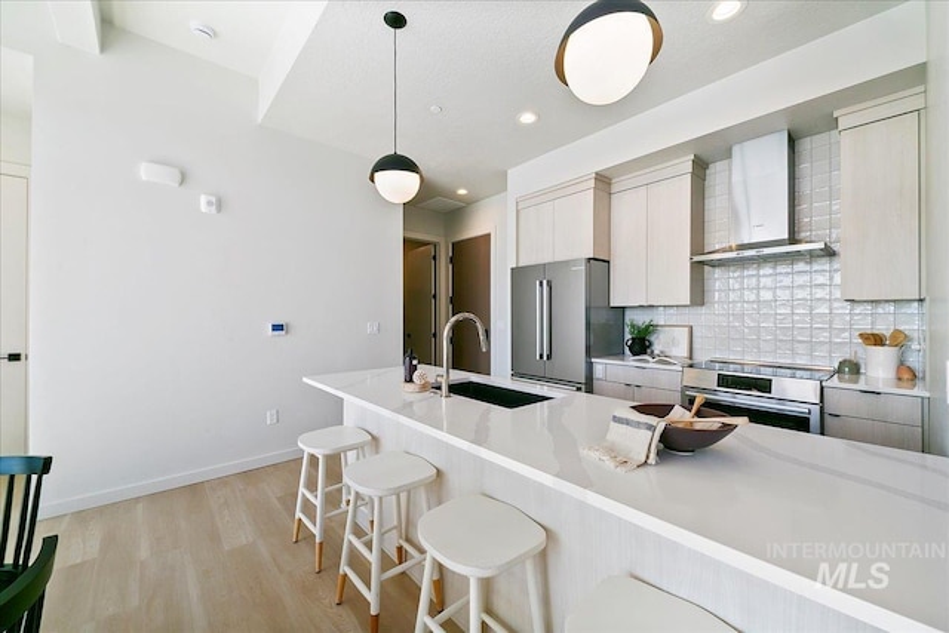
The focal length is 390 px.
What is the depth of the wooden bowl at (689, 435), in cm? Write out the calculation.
Opposite edges: (632, 409), (725, 415)
Actual size ≈ 24.7 cm
Apparent size = √((725 − 632)² + (415 − 409)²) = 93 px
Distance = focal length × actual size ÷ apparent size = 390 × 24.7 ÷ 93 = 103.6 cm
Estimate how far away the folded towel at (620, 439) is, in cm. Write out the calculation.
Opposite edges: (583, 451), (666, 421)
Actual size ≈ 24.2 cm
Apparent size = √((666 − 583)² + (451 − 421)²) = 88 px
Distance = focal length × actual size ÷ apparent size = 390 × 24.2 ÷ 88 = 107.2 cm
